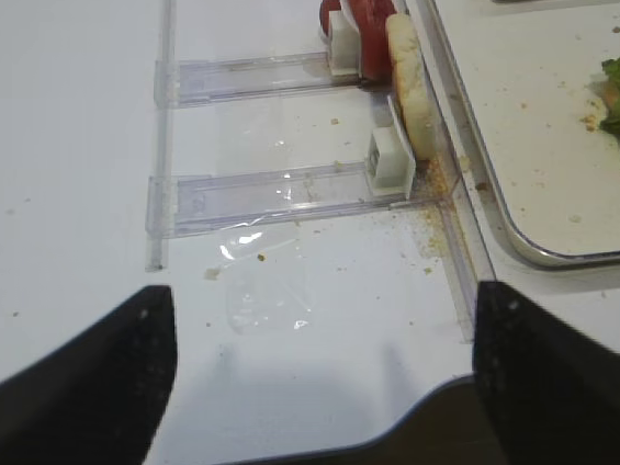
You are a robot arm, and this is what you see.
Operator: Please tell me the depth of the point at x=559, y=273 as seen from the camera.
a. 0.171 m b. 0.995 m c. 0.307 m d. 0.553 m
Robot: c
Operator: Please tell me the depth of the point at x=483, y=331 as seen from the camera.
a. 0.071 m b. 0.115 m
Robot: b
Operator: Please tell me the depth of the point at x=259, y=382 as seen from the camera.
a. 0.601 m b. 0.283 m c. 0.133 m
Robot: b
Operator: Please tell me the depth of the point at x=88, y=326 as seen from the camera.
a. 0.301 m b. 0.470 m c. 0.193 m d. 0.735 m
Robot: a
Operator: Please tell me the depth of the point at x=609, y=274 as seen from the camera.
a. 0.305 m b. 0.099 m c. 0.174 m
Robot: a
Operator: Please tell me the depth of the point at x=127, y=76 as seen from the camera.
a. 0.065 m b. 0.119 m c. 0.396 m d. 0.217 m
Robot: c
